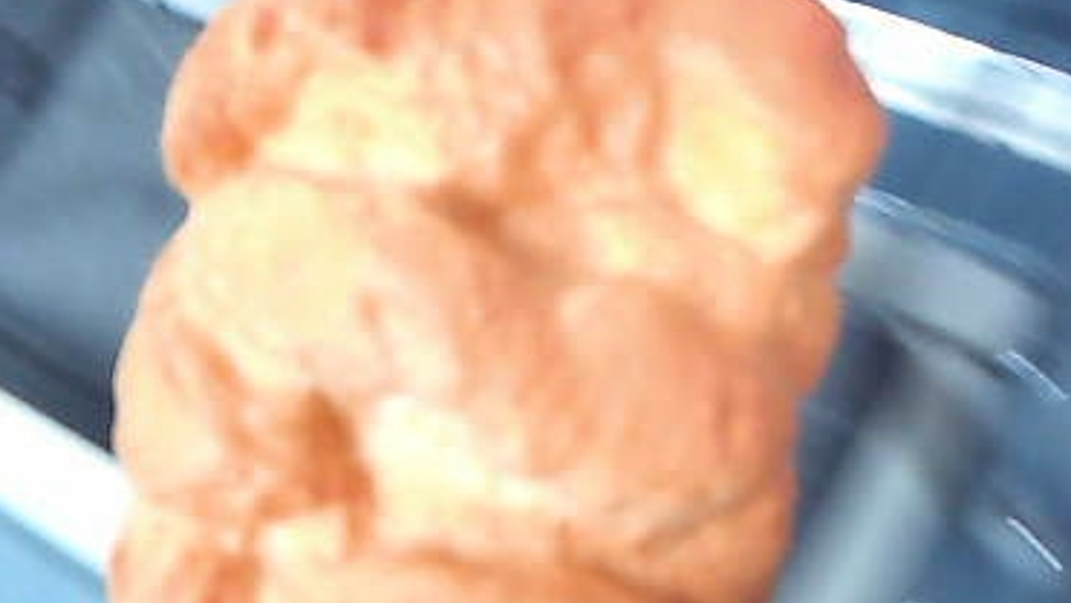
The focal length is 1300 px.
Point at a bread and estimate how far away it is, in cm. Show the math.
Pixel: (466, 393)
Edges: (124, 474), (770, 598)
Size in the image = sqrt((770 - 124)**2 + (598 - 474)**2) = 658 px
Real size ~ 4.5 cm
Distance = focal length * real size / size in the image = 1300 * 4.5 / 658 = 8.9 cm
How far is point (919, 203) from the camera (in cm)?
24.0
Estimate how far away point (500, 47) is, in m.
0.090
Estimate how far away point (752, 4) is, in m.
0.092
